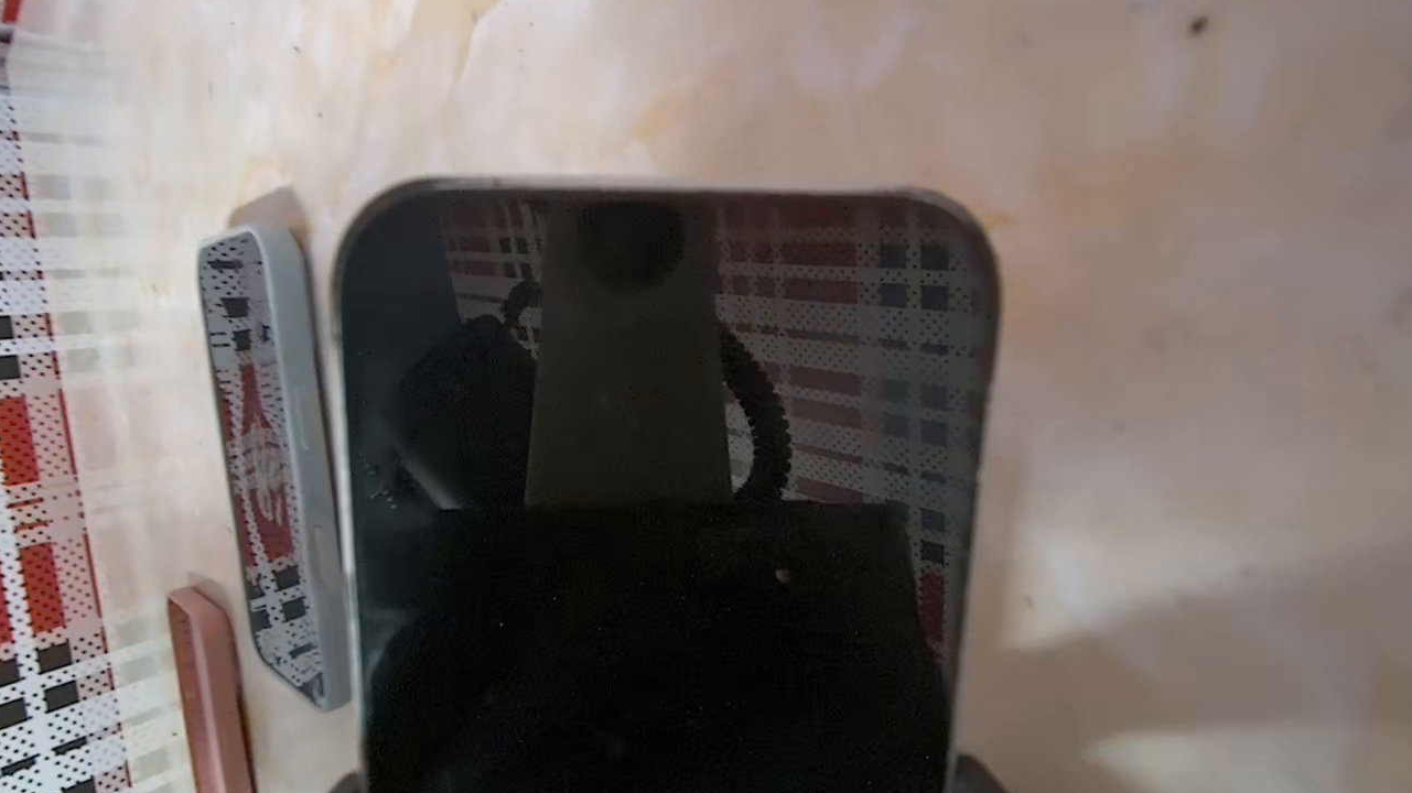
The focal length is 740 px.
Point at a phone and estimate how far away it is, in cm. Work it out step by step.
Location: (252, 269)
Opposite edges: (246, 224), (308, 700)
Apparent size = sqrt((308 - 246)**2 + (700 - 224)**2) = 480 px
Actual size ~ 14.9 cm
Depth = focal length * actual size / apparent size = 740 * 14.9 / 480 = 23.0 cm
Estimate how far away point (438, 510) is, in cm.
7.8
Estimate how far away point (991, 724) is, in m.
0.097
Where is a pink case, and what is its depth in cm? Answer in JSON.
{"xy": [202, 632], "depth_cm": 34.6}
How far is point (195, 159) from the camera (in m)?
0.290
